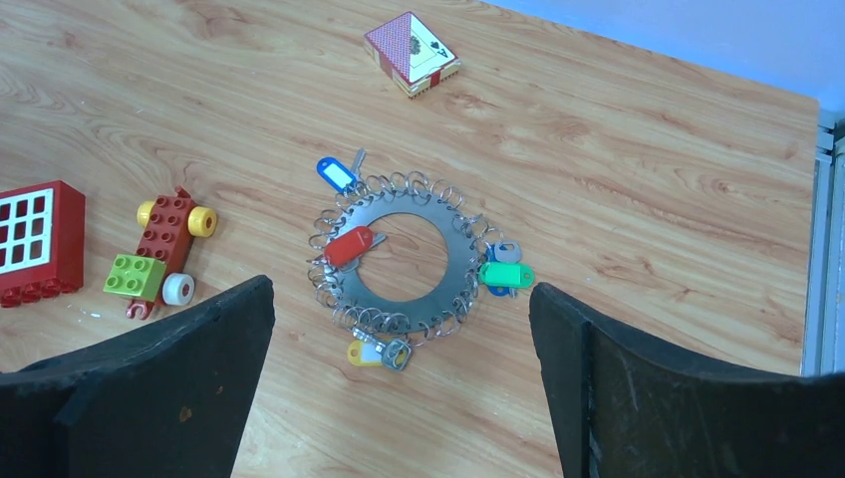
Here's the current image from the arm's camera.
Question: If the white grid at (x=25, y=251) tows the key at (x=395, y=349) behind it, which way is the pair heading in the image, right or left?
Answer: left

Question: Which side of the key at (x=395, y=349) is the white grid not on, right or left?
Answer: right

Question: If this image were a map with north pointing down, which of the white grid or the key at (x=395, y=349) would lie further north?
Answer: the key

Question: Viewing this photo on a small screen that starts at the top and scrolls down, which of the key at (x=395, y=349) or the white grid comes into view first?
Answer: the white grid

